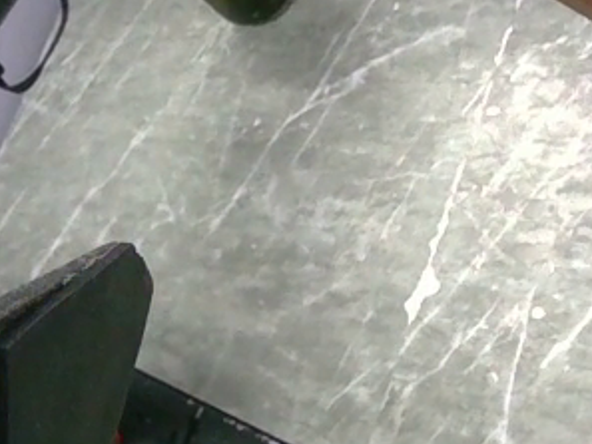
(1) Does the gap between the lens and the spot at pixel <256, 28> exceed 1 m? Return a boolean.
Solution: False
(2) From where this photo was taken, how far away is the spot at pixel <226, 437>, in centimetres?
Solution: 62.6 cm.
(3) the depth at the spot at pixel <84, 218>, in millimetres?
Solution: 784 mm.
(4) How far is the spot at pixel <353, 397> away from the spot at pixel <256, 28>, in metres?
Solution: 0.321 m.
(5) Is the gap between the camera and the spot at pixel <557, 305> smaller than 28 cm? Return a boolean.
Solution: False
